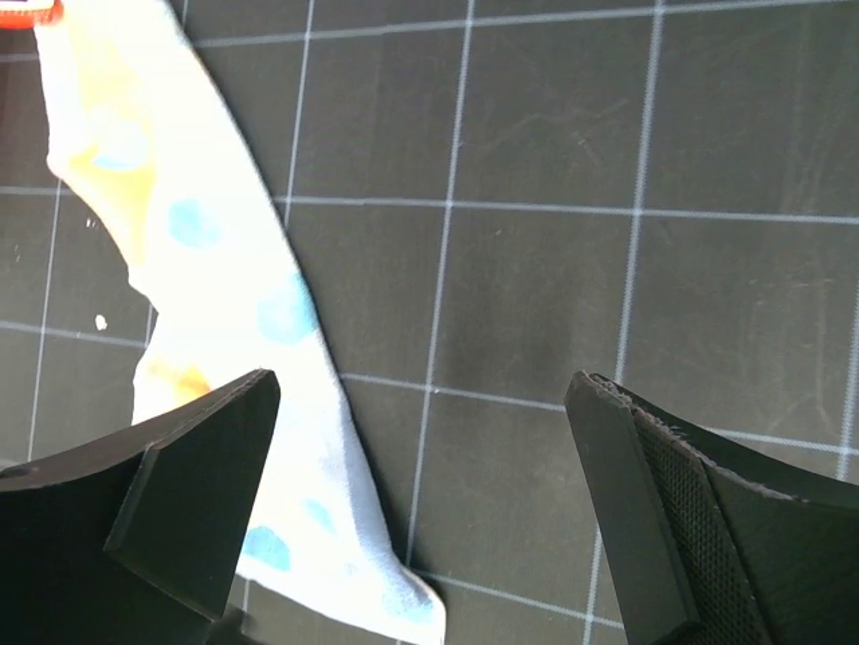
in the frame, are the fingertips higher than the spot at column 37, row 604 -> Yes.
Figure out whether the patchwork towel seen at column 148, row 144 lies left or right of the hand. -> Left.
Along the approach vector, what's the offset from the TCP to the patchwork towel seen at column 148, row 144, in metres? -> 0.244 m.
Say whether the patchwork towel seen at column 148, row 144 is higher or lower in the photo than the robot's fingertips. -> Higher.
